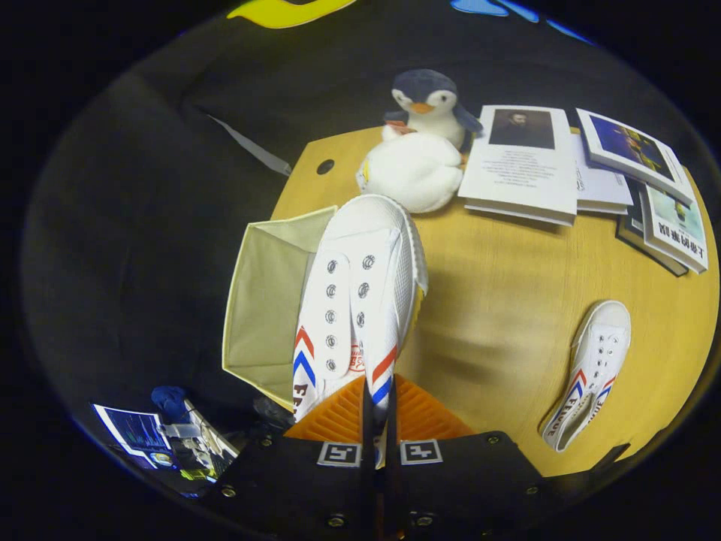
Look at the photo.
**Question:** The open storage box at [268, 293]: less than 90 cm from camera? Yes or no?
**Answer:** yes

